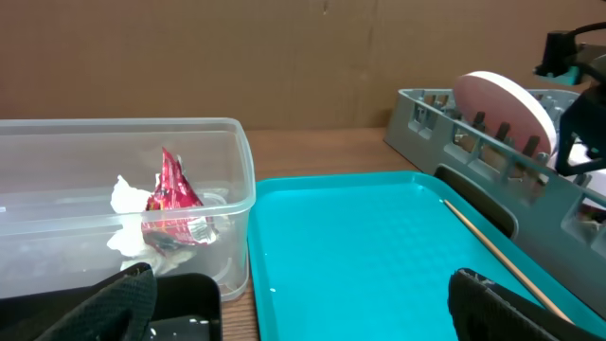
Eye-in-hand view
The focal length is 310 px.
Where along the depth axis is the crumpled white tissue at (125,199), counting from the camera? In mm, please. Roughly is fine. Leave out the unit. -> 307
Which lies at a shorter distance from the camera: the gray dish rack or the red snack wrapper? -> red snack wrapper
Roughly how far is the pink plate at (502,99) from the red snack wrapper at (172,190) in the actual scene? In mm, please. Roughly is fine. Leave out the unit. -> 442
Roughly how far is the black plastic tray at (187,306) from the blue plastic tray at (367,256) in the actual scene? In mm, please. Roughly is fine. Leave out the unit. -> 187
